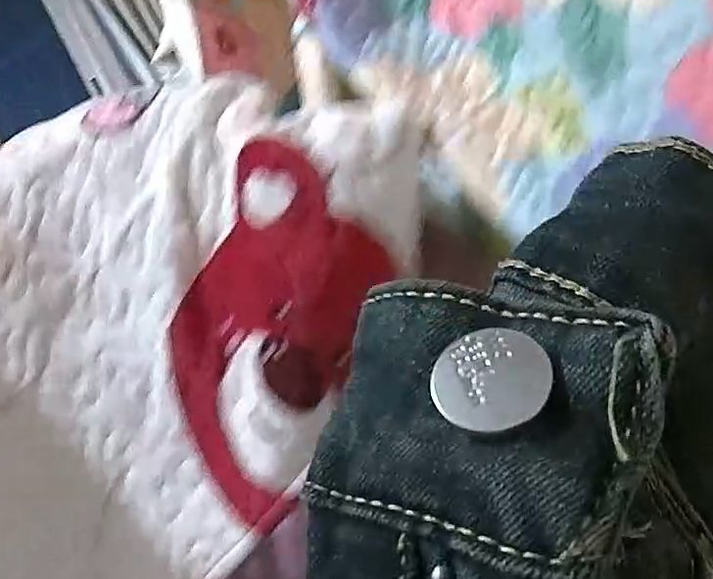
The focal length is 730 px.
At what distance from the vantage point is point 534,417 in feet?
0.242

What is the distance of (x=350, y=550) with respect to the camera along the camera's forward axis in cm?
7.9

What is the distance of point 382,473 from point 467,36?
1.262ft

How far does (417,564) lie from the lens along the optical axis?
7.4cm

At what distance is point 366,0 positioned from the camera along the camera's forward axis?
467mm

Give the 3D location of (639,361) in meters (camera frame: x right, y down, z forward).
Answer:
(0.030, 0.007, 0.073)

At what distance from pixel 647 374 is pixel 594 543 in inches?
0.74

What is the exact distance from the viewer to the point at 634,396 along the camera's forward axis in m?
0.072

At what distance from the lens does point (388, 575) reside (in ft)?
0.248

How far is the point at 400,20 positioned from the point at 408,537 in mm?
432

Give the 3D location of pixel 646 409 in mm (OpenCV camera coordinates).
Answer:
(31, 12, 72)

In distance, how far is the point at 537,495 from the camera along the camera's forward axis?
0.071m

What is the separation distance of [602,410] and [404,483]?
0.023m

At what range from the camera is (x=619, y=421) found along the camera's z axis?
0.071m
